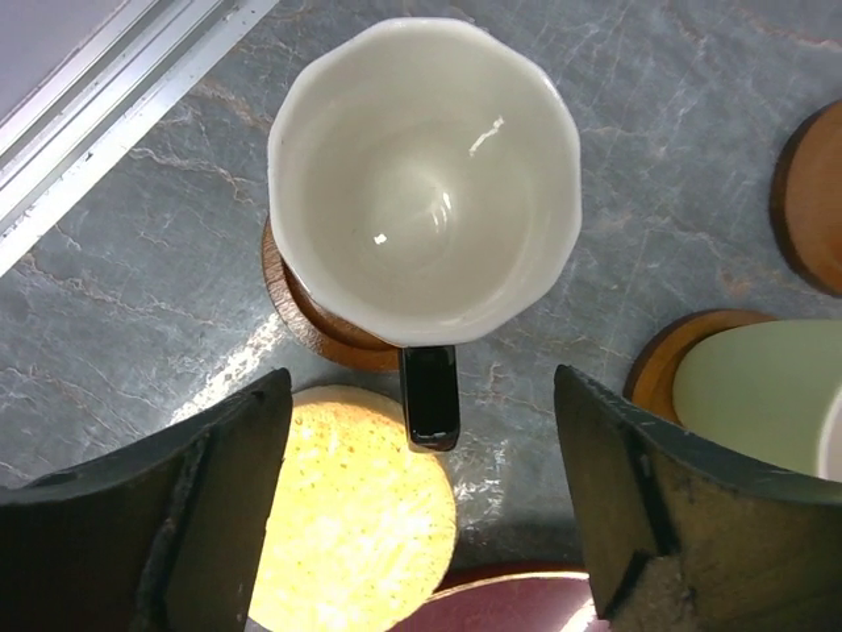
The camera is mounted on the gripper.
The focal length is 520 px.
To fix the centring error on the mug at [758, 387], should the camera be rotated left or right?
Right
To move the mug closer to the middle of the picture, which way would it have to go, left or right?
Left
